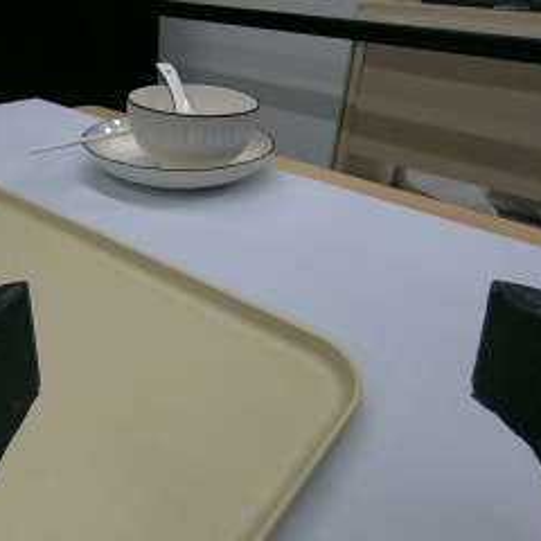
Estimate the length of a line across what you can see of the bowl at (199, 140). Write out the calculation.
True size ≈ 10.3 cm
Opposite edges: (131, 126), (255, 126)
Size in the image = 255 - 131 = 124 px
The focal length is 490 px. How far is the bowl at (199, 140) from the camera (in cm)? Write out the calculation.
Distance = focal length × true size / size in the image = 490 × 10.3 / 124 = 40.7 cm
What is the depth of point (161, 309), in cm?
27.6
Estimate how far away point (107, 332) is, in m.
0.258
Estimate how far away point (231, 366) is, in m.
0.240
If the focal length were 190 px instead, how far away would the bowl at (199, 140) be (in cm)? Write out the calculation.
Distance = focal length × true size / size in the image = 190 × 10.3 / 124 = 15.8 cm
